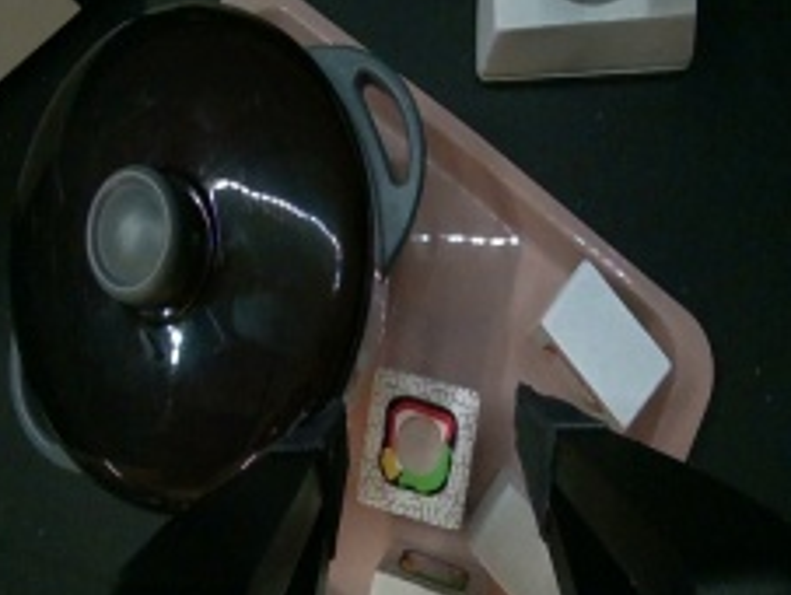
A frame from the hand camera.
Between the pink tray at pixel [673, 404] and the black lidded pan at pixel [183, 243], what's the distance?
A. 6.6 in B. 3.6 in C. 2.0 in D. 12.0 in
A.

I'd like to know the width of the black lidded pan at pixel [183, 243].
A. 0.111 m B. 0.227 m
A.

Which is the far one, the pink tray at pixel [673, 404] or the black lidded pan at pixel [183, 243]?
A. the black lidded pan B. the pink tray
B.

